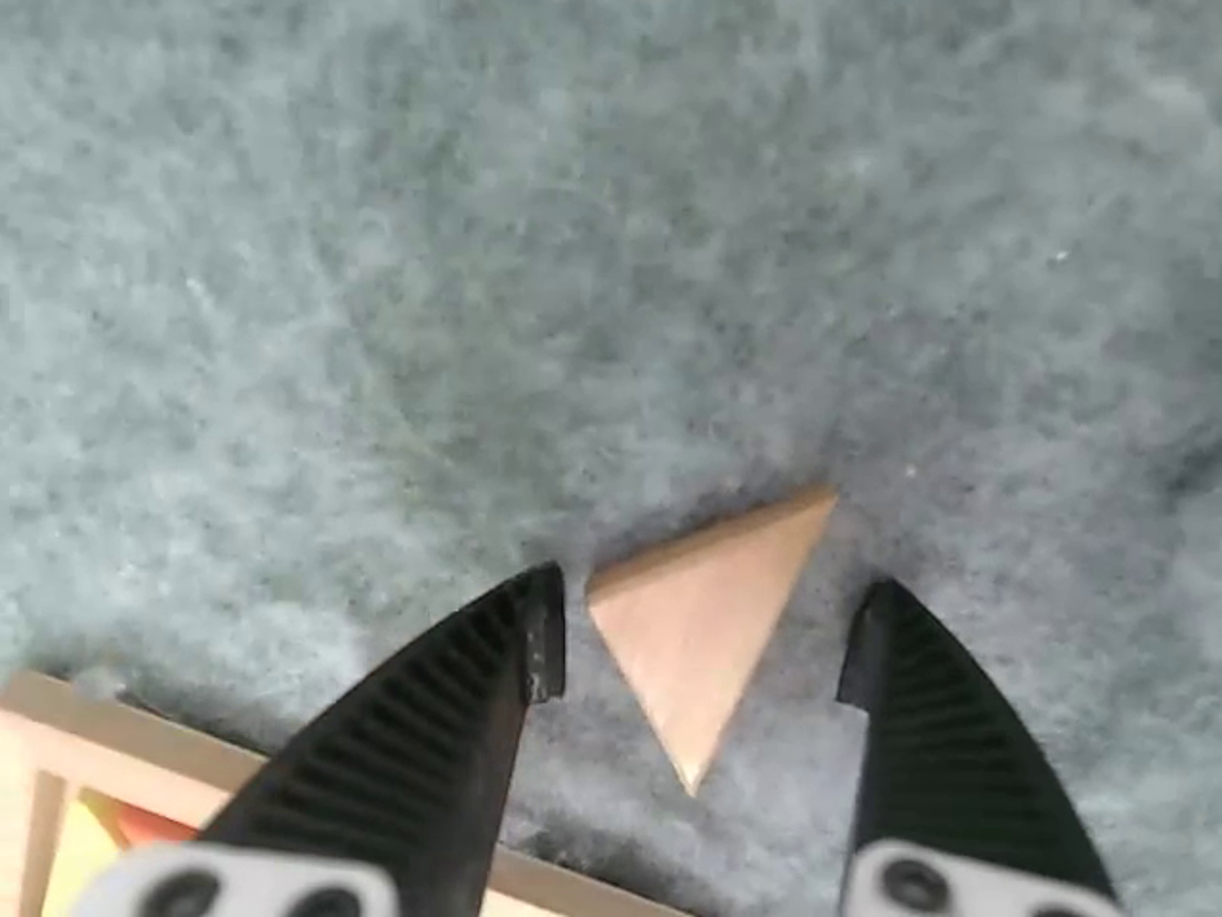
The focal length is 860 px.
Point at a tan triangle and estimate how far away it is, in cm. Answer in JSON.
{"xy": [684, 612], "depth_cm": 12.1}
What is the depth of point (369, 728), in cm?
9.4
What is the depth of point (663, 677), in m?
0.125
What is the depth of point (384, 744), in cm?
9.3
